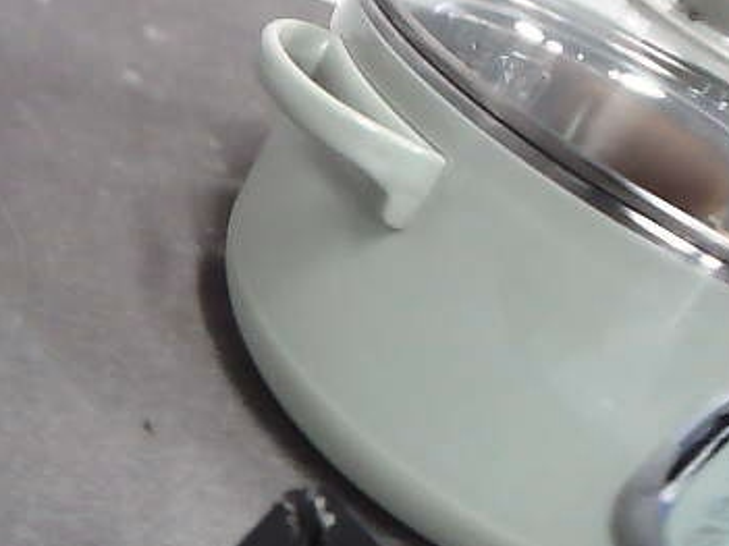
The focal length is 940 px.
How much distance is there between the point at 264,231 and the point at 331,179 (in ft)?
0.143

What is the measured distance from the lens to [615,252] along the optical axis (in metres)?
0.242

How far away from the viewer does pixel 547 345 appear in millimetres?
255

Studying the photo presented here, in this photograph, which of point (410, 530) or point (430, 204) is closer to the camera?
point (430, 204)

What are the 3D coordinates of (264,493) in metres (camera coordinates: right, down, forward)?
(-0.032, 0.072, 0.301)

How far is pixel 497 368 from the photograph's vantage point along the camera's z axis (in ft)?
0.862

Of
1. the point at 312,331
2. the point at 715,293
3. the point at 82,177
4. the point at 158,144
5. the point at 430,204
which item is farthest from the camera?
the point at 158,144

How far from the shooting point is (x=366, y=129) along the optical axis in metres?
0.252

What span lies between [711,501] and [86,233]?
24.6 centimetres

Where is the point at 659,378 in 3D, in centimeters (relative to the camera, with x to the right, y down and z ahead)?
(7.6, 2.8, 25.0)

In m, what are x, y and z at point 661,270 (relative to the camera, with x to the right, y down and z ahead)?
(0.073, 0.000, 0.240)

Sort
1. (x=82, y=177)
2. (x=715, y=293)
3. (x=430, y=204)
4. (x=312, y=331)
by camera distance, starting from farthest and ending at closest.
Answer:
(x=82, y=177)
(x=312, y=331)
(x=430, y=204)
(x=715, y=293)

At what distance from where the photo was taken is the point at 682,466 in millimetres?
257

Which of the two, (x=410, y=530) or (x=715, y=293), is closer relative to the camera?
(x=715, y=293)

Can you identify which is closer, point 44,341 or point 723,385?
point 723,385

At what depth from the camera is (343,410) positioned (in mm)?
292

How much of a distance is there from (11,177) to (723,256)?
0.898 feet

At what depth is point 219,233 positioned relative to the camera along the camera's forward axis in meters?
0.417

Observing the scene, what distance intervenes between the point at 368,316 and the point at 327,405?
3.5 centimetres

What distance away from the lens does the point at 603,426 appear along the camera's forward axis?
25.8 cm

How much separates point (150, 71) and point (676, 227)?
1.178ft

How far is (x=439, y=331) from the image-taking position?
0.881ft

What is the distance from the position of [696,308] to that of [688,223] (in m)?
0.021
